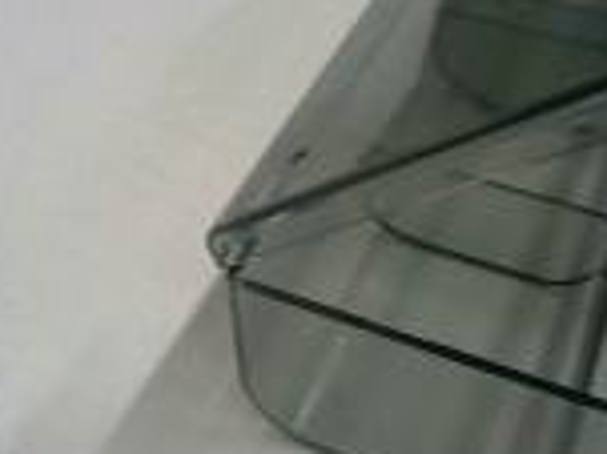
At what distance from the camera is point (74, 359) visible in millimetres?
186

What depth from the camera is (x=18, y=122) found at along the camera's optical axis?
242 millimetres

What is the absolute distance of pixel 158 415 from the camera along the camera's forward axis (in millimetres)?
177

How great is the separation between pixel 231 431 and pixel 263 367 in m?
0.024

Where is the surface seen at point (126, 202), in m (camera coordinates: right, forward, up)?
(-0.044, 0.220, 0.006)

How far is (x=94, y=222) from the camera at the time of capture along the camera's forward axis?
0.706 ft

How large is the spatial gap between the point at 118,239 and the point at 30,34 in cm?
9.5

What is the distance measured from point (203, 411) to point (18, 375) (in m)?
0.041

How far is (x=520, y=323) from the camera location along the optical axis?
0.192 meters

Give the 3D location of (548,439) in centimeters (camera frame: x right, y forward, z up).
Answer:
(3.9, 13.6, -3.4)

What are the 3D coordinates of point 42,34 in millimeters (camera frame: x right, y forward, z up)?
(-80, 272, 59)

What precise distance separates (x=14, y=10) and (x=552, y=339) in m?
0.196

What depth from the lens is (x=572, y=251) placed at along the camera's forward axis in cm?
20.6

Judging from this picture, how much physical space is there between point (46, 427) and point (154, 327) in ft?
0.105

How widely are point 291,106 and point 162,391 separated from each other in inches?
3.86

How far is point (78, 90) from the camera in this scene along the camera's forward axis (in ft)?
0.826

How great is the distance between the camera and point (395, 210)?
0.213 meters

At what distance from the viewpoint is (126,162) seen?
0.758ft
